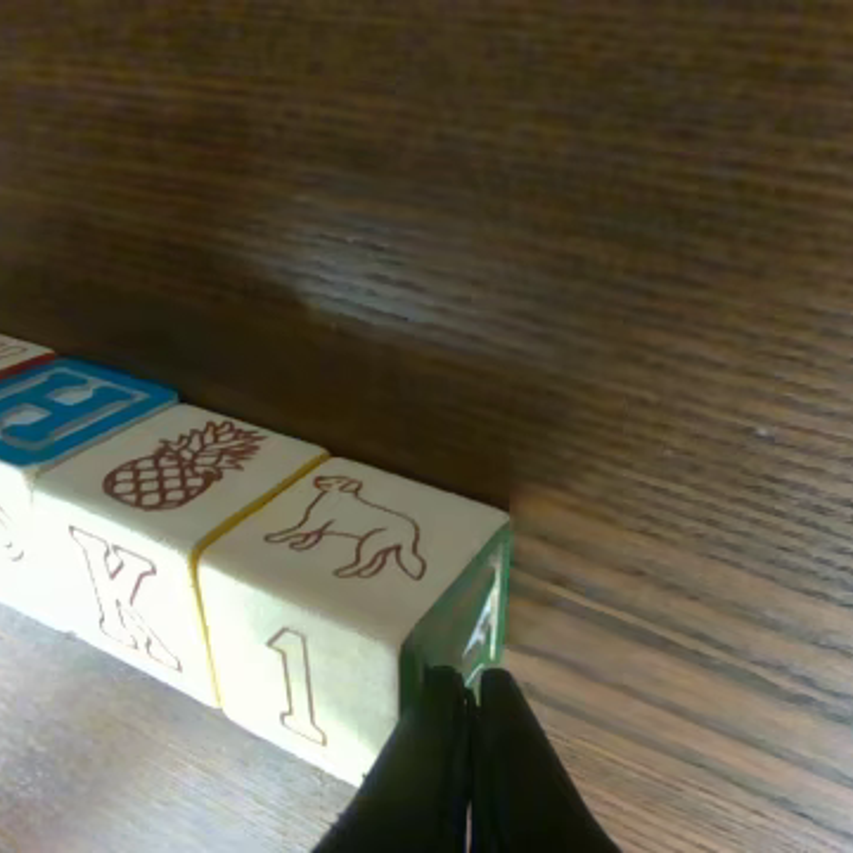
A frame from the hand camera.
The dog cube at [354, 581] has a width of 0.04 m.
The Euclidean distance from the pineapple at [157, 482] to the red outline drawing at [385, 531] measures 0.03 m.
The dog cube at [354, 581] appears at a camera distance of 0.09 m.
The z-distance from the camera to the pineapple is 0.11 m.
